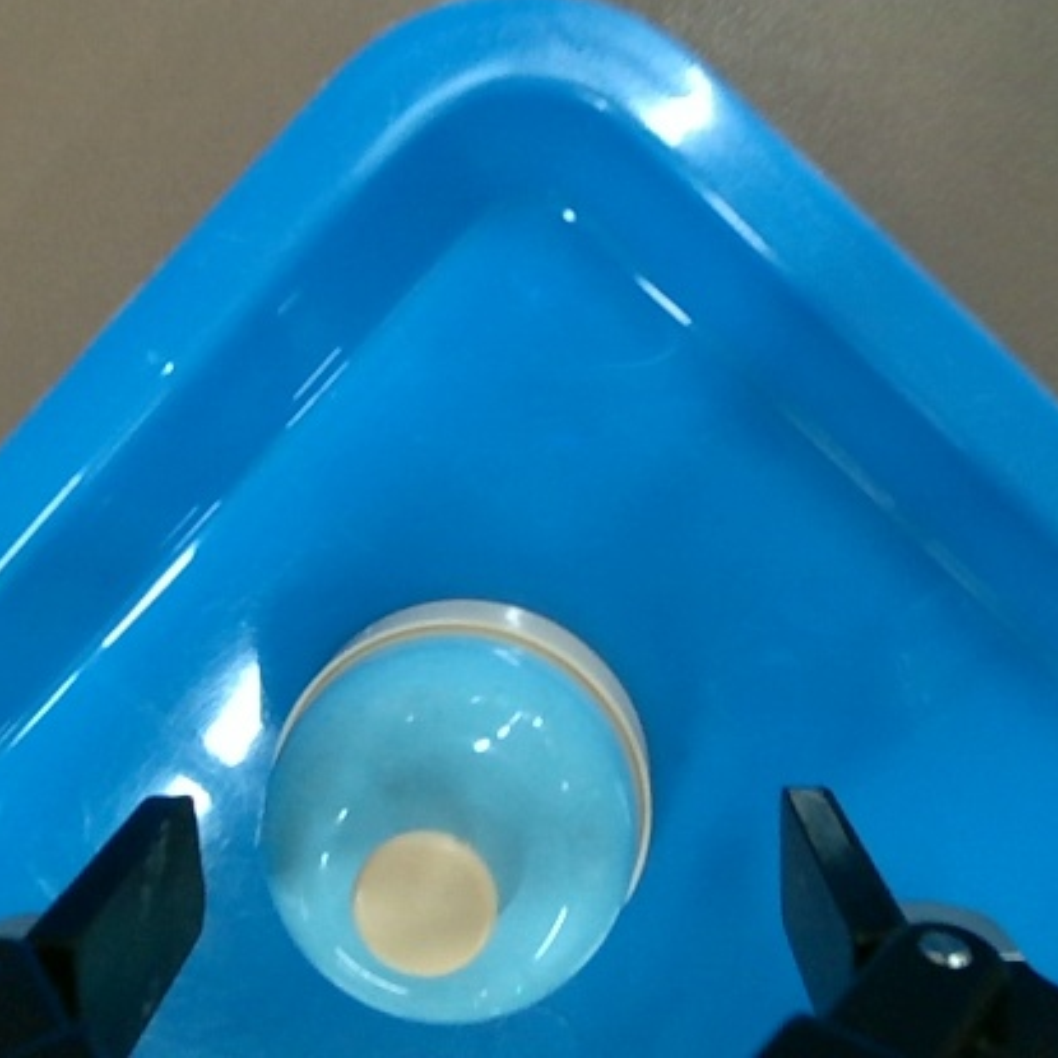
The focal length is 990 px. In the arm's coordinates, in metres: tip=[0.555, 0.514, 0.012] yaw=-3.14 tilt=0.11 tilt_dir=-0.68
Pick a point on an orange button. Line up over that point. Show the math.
Orange button: at (424, 903)
Where the gripper would land: (488, 809)
Offset right in the image: about -0.004 m
Offset up in the image: about 0.000 m
Image right, in the arm's axes = (cos(yaw), sin(yaw)) = (cos(-3.14), sin(-3.14)) = (-1.000, -0.002)
Image up, in the arm's axes = (-sin(yaw), cos(yaw)) = (0.002, -1.000)
Move = offset right * image right + offset up * image up = -0.004 * (-1.000, -0.002) + 0.000 * (0.002, -1.000) = (0.004, 0.000) m
Goal = tip + move = (0.555, 0.514) + (0.004, 0.000) = (0.559, 0.514) m
Distance to move = sqrt(0.004^2 + 0.000^2) = 0.004 m
Lined up before moving (within 0.02 m)? 0.004 < 0.02, so yes
